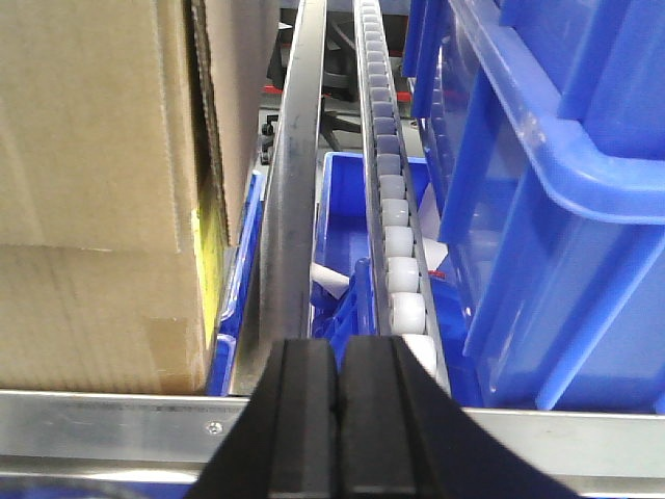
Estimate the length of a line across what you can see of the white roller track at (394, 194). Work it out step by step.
Physical size ≈ 4.1 cm
Endpoints: (367, 199), (413, 191)
Apparent size = √((413 − 367)² + (199 − 191)²) = 47 px
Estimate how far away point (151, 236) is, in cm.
19.4
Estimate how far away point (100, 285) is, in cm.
21.3
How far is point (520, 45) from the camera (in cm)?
25.4
